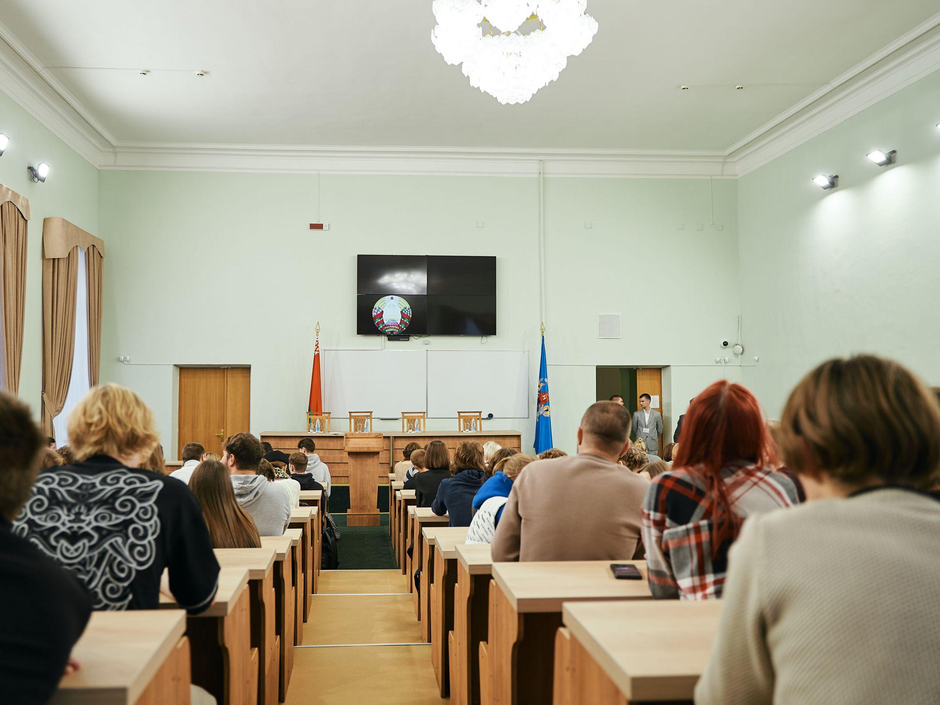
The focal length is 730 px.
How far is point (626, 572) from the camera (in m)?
2.15
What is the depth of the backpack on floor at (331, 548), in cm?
615.6
